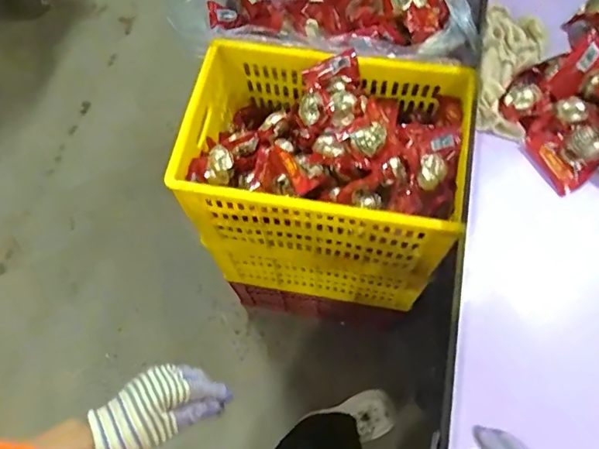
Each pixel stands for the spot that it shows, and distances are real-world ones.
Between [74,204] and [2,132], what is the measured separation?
0.362 metres

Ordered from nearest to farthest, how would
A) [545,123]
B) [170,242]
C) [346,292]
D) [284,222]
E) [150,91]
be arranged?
[545,123], [284,222], [346,292], [170,242], [150,91]

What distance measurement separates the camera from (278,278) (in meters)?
1.108

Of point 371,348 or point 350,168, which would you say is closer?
point 350,168

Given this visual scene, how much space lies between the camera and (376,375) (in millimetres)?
1346

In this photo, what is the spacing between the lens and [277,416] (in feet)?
4.455

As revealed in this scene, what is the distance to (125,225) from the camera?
1520 mm

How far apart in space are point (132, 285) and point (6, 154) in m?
0.624

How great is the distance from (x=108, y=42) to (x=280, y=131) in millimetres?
1158

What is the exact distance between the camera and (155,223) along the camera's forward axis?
1.522 meters

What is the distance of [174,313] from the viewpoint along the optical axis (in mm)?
1446

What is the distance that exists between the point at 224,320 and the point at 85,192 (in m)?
0.624

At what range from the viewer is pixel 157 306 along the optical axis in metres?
1.450

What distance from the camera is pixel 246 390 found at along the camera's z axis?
1.354m

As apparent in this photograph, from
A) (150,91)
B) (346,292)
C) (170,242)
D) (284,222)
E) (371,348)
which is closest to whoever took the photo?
(284,222)

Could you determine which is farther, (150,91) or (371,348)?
(150,91)

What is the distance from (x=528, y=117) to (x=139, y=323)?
118.3 centimetres

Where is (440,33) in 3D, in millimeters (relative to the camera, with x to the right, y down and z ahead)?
(233, -316, 792)

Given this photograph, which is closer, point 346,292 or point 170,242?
point 346,292

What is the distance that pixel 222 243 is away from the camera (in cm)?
94.1

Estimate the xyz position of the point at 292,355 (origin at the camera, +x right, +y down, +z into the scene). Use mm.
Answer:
(-20, 371, 1356)

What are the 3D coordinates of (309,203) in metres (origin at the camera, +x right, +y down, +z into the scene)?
(0.015, -0.031, 0.733)

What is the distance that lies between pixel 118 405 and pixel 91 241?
113.0 cm
